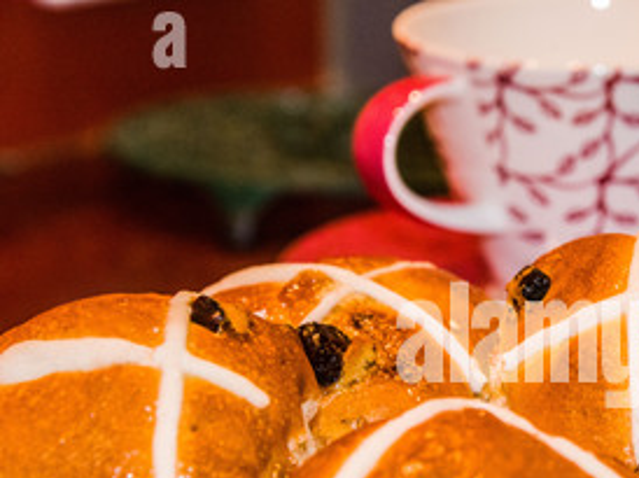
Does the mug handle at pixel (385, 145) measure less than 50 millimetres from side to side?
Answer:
Yes.
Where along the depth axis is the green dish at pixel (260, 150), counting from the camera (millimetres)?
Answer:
Close to 642 millimetres.
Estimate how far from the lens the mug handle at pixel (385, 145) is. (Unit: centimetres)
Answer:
Looks like 48.5 centimetres.
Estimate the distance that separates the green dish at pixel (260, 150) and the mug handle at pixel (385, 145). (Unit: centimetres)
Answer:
~16.5 centimetres
